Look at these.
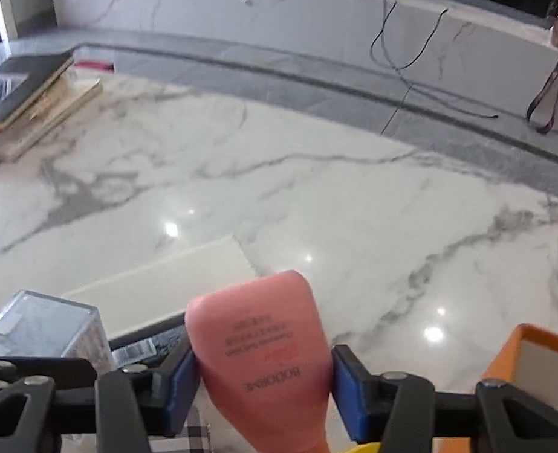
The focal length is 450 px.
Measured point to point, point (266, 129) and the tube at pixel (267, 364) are 0.466 m apart.
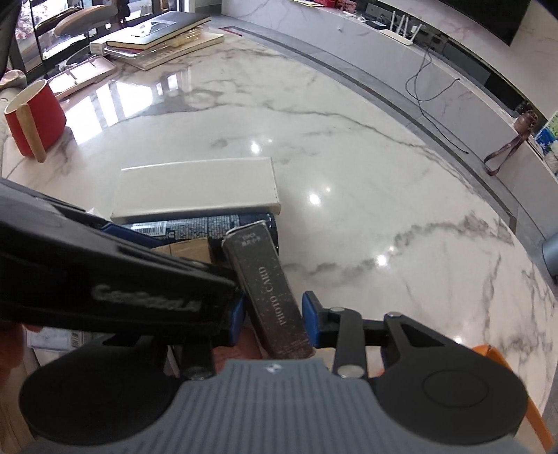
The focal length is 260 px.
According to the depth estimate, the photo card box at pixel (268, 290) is 0.132 m from the camera.
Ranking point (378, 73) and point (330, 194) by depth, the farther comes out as point (378, 73).
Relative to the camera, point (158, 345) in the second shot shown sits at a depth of 0.068 m.
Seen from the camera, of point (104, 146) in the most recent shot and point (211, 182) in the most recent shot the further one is point (104, 146) in the most recent shot.
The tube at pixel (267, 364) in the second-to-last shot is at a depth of 0.124 m.
